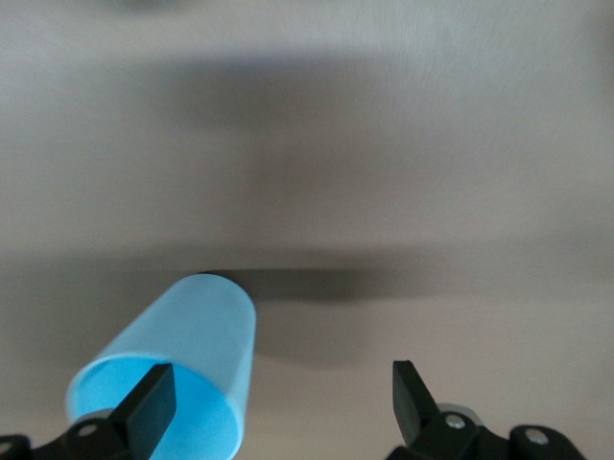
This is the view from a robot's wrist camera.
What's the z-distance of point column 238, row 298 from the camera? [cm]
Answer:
about 21.7 cm
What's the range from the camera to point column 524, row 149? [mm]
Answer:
about 184 mm
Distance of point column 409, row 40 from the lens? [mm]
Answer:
about 167 mm
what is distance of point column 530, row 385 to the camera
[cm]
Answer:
about 24.6 cm
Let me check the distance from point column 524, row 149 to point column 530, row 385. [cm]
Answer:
about 16.2 cm
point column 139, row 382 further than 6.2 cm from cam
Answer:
yes
